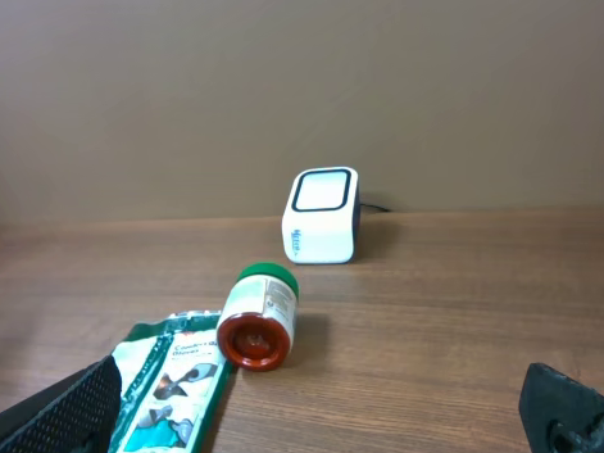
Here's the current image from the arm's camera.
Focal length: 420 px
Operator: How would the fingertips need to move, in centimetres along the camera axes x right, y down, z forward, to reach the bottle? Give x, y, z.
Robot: [-5.1, 3.8, 24.1]
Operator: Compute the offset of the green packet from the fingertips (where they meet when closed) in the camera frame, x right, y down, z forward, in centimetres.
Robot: [-12.6, 8.5, 26.5]
